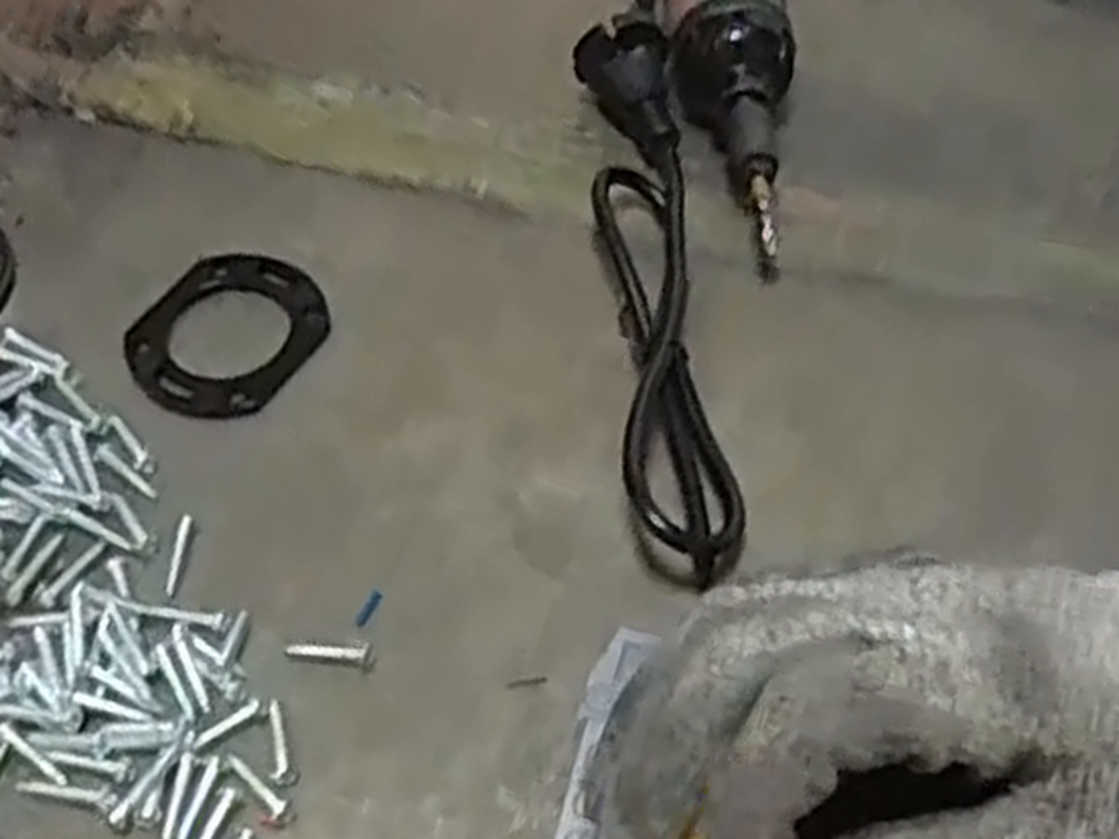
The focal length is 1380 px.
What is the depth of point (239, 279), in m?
0.410
